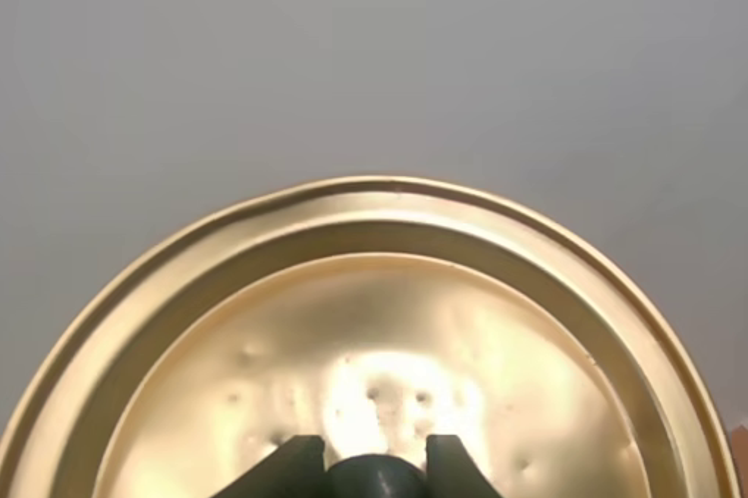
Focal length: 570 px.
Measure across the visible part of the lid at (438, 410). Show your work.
Real span ≈ 16.1 cm
Endpoints: (39, 374), (724, 437)
Apparent span = √((724 − 39)² + (437 − 374)²) = 688 px
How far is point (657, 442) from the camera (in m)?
0.140
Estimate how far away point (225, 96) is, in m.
0.243
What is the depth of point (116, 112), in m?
0.230
